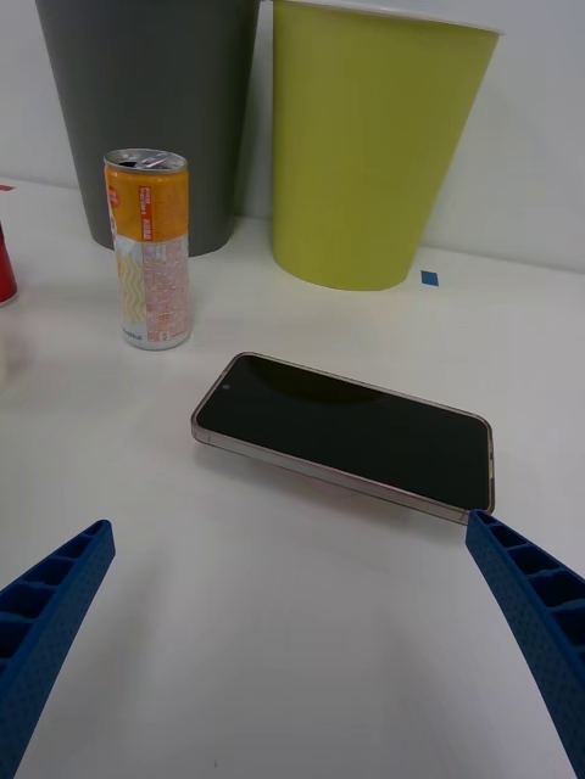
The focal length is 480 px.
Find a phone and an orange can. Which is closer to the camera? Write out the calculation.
Phone: at (413, 453), depth ~ 25.8 cm
Orange can: at (149, 201), depth ~ 29.7 cm
Compare the depths: 25.8 < 29.7
Closer: phone
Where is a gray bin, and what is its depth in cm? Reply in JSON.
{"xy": [189, 79], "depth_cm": 39.8}
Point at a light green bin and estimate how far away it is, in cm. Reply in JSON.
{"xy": [366, 128], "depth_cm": 39.2}
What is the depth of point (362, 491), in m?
0.243
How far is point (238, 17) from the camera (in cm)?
39.6
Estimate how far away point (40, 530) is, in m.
0.237
